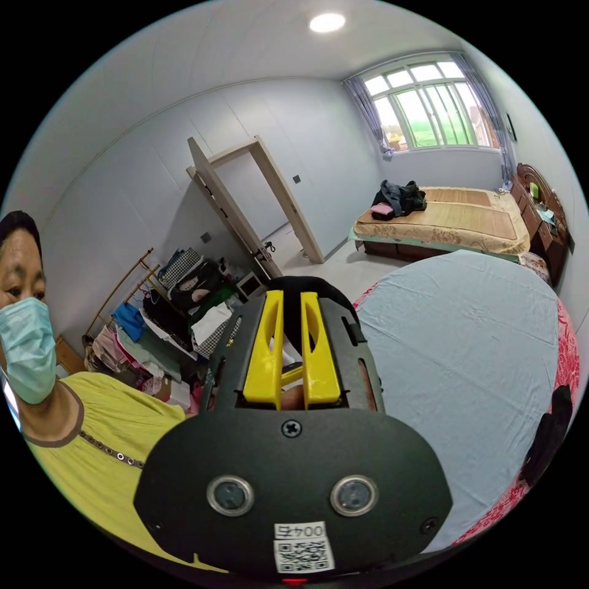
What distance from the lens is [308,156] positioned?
2143mm

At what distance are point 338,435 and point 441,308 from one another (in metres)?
0.66

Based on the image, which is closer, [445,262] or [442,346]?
[442,346]

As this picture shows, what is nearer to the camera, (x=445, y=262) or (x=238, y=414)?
(x=238, y=414)

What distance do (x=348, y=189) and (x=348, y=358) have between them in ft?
11.14

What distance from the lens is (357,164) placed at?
2568 millimetres

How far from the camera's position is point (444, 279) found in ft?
1.75

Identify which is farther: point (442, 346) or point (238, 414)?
point (442, 346)

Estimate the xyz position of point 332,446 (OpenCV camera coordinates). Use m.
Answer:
(0.012, 0.045, 0.039)

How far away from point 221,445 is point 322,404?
40mm

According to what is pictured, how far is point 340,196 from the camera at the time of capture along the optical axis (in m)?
2.55

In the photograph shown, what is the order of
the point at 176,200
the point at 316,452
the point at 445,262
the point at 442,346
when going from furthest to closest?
the point at 176,200 → the point at 445,262 → the point at 442,346 → the point at 316,452

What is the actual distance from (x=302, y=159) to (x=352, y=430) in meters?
3.04

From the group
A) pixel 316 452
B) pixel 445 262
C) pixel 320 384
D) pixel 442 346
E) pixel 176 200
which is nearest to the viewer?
pixel 316 452

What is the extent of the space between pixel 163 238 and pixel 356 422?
7.816 ft

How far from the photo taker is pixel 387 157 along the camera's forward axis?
2.55 metres

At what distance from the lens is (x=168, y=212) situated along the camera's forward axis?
1552 millimetres

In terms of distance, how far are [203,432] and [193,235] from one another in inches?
90.15

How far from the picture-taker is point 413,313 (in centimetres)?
52.2

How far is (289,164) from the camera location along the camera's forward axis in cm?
198.3

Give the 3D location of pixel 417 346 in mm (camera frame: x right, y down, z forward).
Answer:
(388, 148, 440)

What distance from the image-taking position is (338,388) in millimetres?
62

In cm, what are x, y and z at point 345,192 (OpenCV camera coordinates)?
(92.3, -189.8, 259.9)
